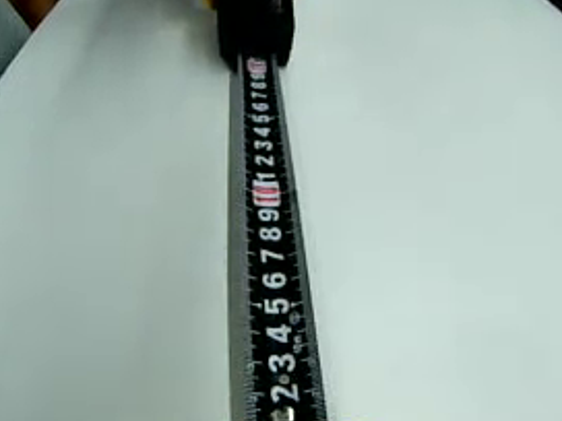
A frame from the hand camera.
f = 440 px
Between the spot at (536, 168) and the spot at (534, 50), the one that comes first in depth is the spot at (536, 168).
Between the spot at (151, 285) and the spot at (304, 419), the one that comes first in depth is the spot at (304, 419).
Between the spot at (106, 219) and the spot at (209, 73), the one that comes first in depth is the spot at (106, 219).
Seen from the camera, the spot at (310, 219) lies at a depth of 7 inches.
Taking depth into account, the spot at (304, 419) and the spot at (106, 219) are 5 inches apart.
